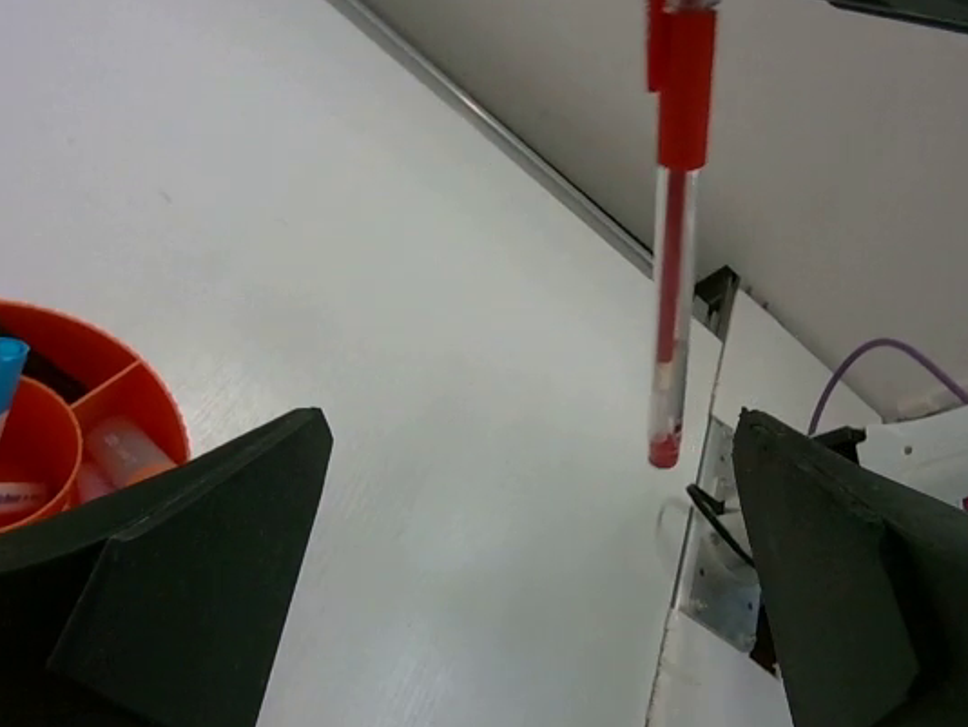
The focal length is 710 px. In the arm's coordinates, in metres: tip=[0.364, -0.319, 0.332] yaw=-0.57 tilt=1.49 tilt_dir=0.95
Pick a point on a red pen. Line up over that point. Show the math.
Red pen: at (680, 138)
Spot straight below the gripper: (211, 666)
Error right in the picture ~ 0.004 m
Error up in the picture ~ 0.042 m
Picture right, in the arm's axes = (cos(yaw), sin(yaw)) = (cos(-0.57), sin(-0.57)) = (0.842, -0.540)
Picture up, in the arm's axes = (-sin(yaw), cos(yaw)) = (0.540, 0.842)
Move = error right * picture right + error up * picture up = 0.004 * (0.842, -0.540) + 0.042 * (0.540, 0.842) = (0.026, 0.033) m
Target = tip + move = (0.364, -0.319) + (0.026, 0.033) = (0.390, -0.286) m
Length of the move = sqrt(0.026**2 + 0.033**2) = 0.042 m
Lined up already (within 0.02 m)? 0.042 >= 0.02, so no
